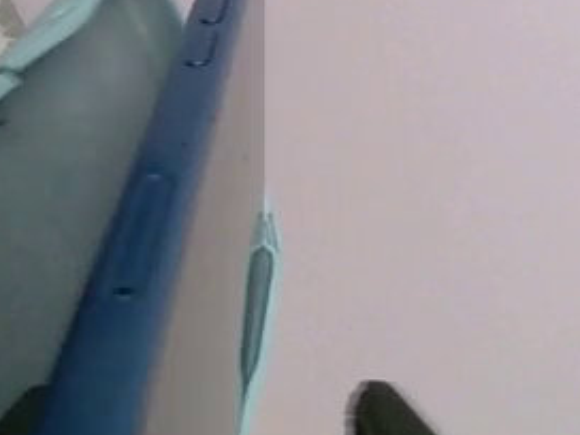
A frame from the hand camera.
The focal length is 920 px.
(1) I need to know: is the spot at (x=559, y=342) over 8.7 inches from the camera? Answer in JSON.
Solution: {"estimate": true}
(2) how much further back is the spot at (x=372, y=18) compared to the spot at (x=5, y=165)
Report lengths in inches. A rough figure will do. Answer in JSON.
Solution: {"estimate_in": 15}
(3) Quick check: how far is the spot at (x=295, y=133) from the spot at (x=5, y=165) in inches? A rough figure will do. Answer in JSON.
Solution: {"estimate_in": 16}
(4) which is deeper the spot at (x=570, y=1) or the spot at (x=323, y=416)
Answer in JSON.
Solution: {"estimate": "spot at (x=323, y=416)"}
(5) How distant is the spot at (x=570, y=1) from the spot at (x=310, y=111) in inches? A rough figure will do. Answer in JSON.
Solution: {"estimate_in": 6}
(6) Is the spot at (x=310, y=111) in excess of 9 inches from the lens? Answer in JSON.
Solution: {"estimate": true}
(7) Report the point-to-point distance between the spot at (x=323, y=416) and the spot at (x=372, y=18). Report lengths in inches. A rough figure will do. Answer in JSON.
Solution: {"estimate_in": 9}
